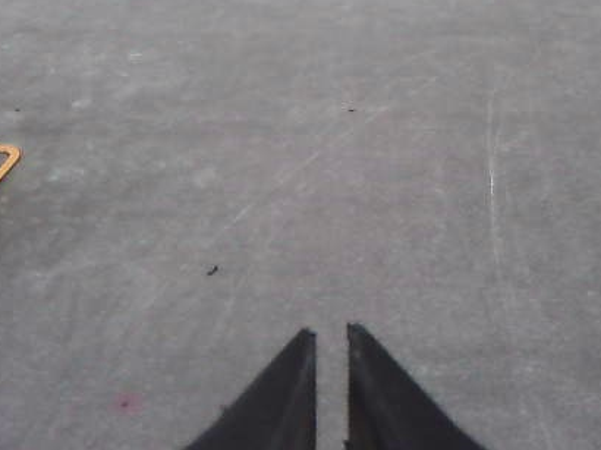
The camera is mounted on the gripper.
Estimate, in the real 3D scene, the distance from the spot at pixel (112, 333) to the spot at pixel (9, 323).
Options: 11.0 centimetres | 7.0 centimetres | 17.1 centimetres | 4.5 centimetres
4.5 centimetres
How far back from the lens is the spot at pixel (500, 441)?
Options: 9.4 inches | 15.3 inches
9.4 inches
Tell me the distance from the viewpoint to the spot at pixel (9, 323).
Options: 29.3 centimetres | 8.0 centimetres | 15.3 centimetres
29.3 centimetres
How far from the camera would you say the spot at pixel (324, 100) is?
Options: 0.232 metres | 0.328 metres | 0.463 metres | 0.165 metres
0.463 metres
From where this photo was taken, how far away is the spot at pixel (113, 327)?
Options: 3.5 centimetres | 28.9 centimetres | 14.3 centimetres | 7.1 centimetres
28.9 centimetres
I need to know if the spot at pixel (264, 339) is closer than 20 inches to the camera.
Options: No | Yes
Yes
